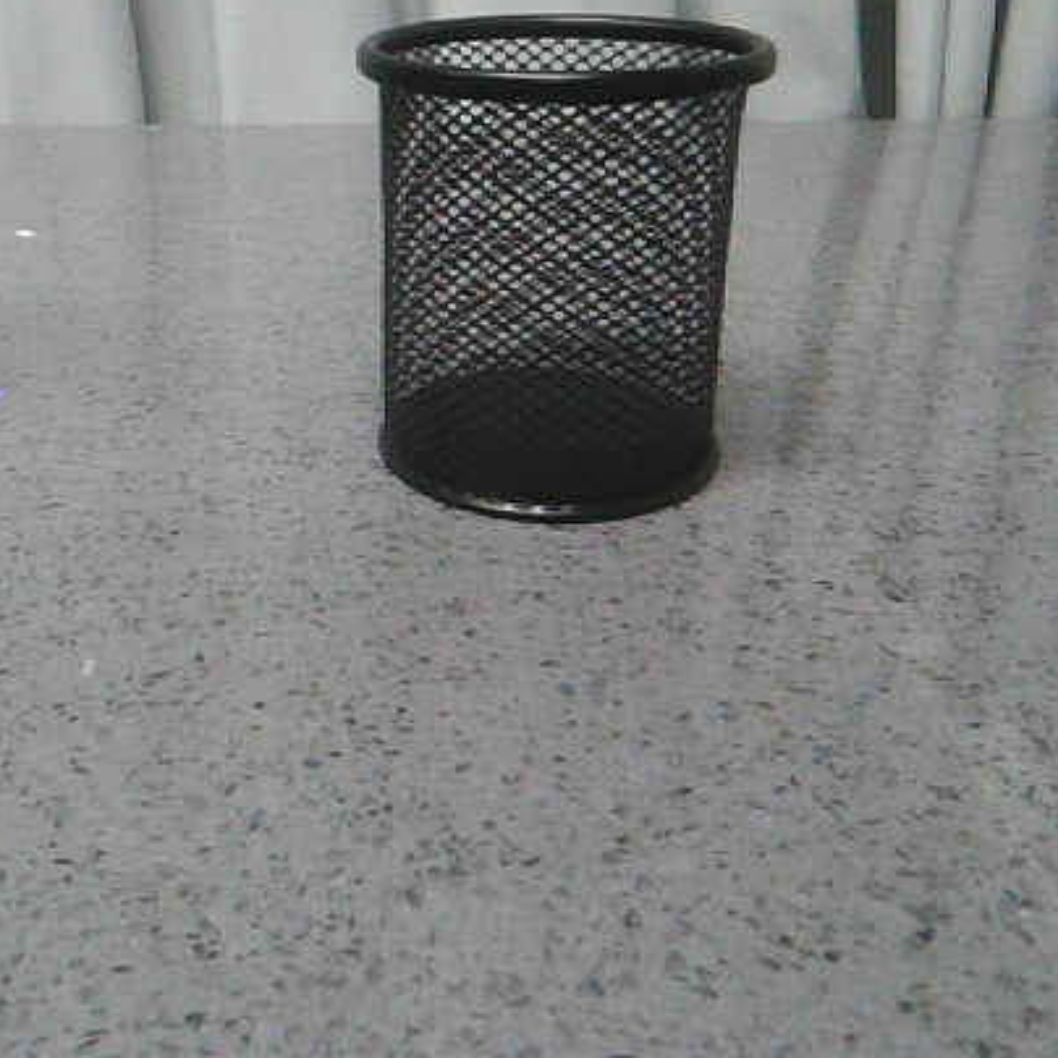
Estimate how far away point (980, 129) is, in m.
0.695
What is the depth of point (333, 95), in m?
0.670
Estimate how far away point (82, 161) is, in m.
0.680
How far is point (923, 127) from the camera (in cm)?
68.5
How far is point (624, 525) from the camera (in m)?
0.278
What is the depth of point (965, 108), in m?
0.685
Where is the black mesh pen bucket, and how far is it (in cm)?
(559, 284), 26.0 cm
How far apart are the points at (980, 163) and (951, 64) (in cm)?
6.4
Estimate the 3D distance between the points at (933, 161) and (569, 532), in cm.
51.6
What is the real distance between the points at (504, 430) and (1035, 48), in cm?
55.4
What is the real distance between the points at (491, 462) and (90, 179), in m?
0.463
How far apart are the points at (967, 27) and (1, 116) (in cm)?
51.6
